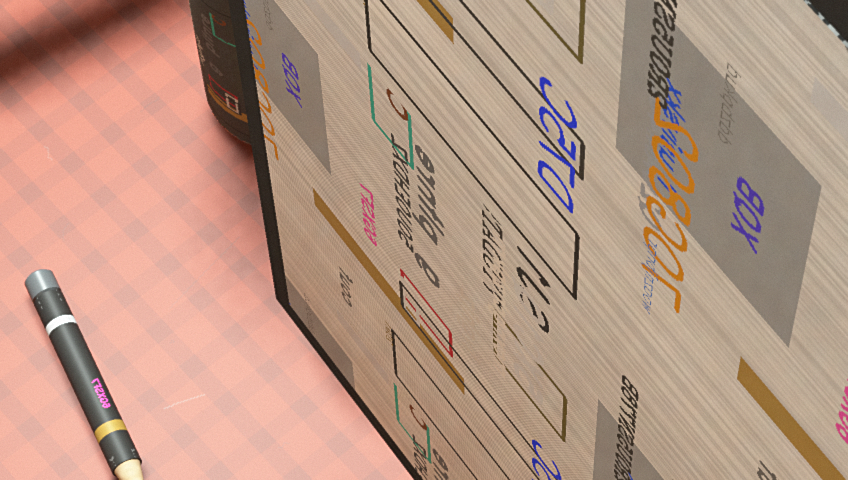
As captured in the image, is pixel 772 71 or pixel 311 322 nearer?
pixel 772 71

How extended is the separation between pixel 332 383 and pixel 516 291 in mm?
281

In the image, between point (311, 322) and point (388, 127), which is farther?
point (311, 322)

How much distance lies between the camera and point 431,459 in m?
0.669

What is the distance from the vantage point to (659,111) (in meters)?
0.413

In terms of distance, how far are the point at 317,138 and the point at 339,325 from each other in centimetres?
9.1

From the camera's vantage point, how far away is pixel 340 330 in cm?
68.0

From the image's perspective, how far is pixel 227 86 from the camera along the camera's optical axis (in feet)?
2.682

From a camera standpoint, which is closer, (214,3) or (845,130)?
(845,130)

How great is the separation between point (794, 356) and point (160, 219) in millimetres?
440

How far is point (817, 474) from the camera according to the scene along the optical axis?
1.437 ft

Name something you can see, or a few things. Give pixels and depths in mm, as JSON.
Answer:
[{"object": "pen", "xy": [84, 375], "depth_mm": 798}]

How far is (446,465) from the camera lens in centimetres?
65.9

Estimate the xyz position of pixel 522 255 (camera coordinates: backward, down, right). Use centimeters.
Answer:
(-51.3, 0.3, 1.9)

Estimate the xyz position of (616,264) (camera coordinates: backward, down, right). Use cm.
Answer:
(-46.9, 0.4, 3.4)

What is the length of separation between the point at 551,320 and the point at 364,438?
0.928 ft

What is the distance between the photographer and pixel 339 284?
2.146 feet

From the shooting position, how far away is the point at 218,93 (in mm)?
827
